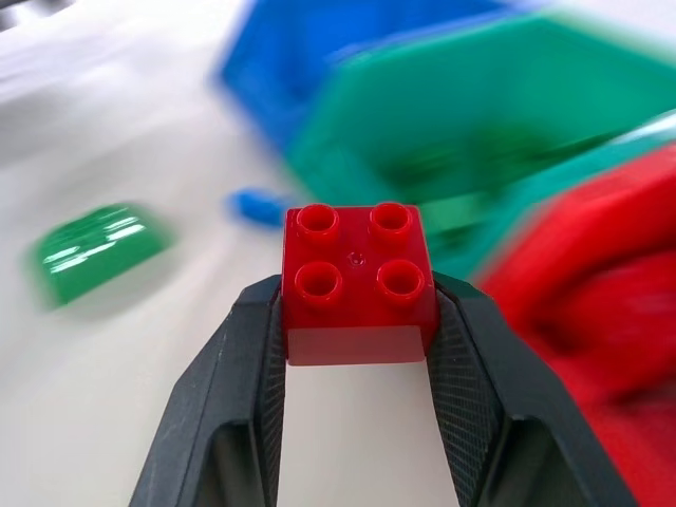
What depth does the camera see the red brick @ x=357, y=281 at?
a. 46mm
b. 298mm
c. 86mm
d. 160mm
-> c
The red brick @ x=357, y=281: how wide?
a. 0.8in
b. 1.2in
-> b
